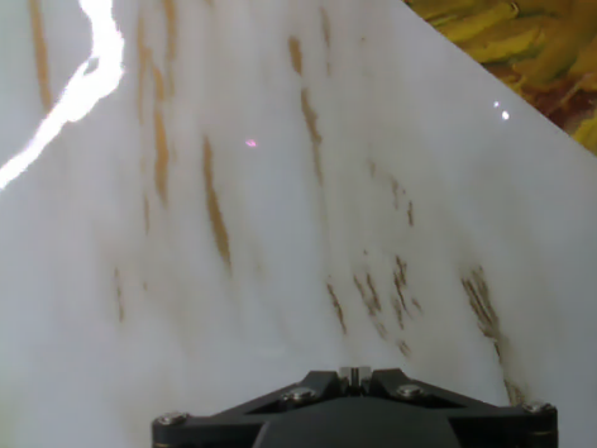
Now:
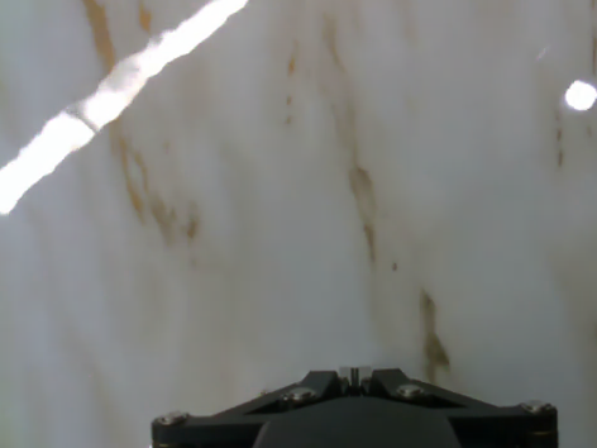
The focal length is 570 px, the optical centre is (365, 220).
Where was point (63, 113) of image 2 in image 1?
out of view
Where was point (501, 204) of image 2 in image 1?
[71, 356]
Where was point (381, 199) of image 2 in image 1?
out of view
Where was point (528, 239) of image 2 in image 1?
[96, 386]
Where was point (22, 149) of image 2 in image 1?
out of view
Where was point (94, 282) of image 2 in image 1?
out of view
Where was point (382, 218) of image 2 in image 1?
out of view
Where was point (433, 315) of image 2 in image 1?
out of view
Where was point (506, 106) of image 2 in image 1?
[71, 267]
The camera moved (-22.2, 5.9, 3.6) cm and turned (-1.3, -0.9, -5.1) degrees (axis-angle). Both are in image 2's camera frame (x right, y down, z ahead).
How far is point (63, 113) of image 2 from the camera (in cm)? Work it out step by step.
Match in image 1: out of view, so can't triangulate
Estimated depth: about 28.1 cm
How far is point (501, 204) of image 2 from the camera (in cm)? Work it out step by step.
Match in image 1: (71, 356)
Lens distortion: small
Corrected for the turn = (71, 356) rotated by (1.3, 0.9, 5.1) degrees = (73, 316)
Disparity in x = 73 - 501 = -428 px
Pixels from centre = 73 - 365 = -292 px
Depth = (focal length * move right - pixels from centre * move ahead) / disparity = (570 * (-22.2) - (-292) * 3.6) / (-428) = (-12654 - (-1051.2)) / (-428) = -11602.8 / (-428) = 27.1 cm
